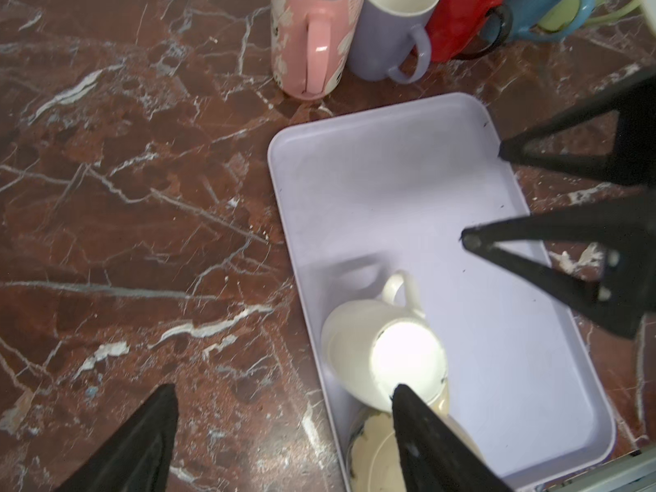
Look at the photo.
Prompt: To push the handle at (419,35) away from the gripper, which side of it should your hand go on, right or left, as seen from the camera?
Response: Left

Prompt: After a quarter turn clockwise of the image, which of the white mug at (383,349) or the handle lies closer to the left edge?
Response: The white mug

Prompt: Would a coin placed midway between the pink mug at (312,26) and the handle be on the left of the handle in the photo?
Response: Yes

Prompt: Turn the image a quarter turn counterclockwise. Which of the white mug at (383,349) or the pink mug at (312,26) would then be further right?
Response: The white mug

